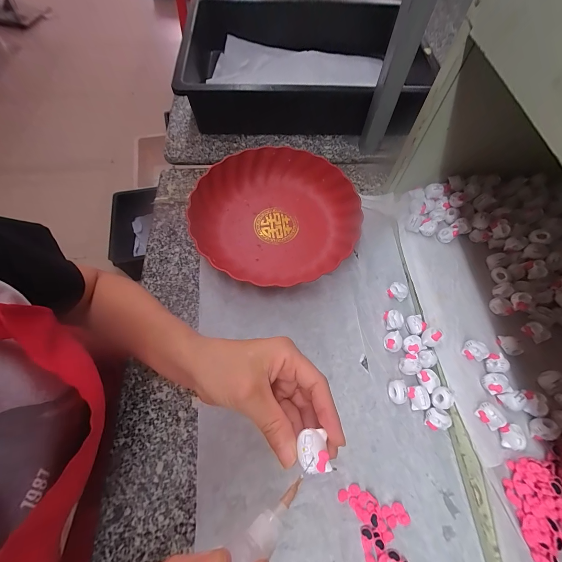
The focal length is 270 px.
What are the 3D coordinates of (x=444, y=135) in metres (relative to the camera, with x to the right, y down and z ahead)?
(0.219, -0.196, 0.348)

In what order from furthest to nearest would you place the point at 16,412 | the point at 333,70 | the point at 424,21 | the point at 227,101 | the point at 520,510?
the point at 333,70 > the point at 227,101 > the point at 424,21 > the point at 520,510 > the point at 16,412

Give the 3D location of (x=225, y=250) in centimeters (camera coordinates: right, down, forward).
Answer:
(-8.4, -4.7, 40.5)

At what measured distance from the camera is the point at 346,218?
401 millimetres

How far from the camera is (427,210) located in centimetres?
40.0

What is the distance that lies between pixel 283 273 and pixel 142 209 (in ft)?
3.808

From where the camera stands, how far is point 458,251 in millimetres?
388

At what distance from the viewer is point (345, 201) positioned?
0.412 m

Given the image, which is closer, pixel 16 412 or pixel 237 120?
pixel 16 412

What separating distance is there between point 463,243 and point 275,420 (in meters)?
0.379

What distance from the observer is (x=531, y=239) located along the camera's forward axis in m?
0.355

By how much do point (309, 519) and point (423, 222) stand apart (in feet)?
1.298

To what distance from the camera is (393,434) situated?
0.303 meters

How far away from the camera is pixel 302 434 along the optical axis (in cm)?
18.7

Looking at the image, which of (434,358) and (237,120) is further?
(237,120)

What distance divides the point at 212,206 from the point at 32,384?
0.300m

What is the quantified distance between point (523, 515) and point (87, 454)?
388 millimetres

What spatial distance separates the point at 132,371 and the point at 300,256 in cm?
26.8

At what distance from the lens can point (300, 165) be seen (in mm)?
445

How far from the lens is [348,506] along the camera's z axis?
0.276 metres

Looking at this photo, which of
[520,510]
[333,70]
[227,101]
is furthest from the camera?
[333,70]

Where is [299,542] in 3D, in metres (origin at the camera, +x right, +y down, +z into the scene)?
(0.018, 0.257, 0.265)

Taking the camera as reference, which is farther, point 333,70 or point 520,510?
point 333,70
